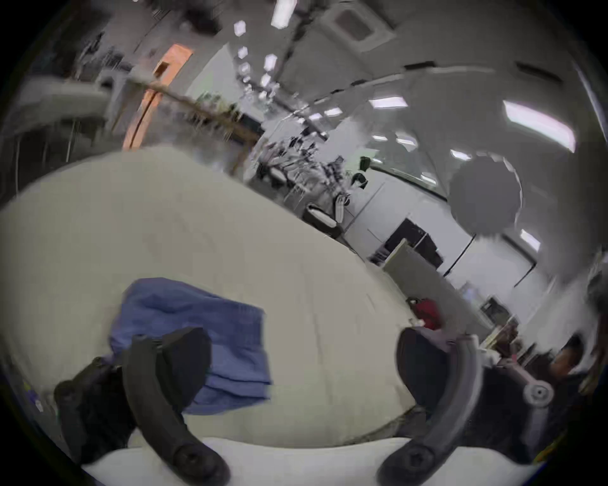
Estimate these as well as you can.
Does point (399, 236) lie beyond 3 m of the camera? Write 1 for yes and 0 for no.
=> 1
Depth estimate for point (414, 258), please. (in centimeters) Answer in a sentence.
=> The distance from the camera to point (414, 258) is 140.2 cm.
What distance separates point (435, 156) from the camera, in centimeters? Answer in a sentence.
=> From the viewpoint of this photo, point (435, 156) is 588.8 cm away.
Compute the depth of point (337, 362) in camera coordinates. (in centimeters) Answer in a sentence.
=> Looking through the camera, point (337, 362) is about 33.5 cm away.
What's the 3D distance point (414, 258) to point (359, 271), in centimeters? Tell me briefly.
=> Straight-line distance, point (414, 258) to point (359, 271): 77.5 cm.
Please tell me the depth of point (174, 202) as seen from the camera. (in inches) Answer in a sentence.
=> The camera sees point (174, 202) at a depth of 16.7 in.
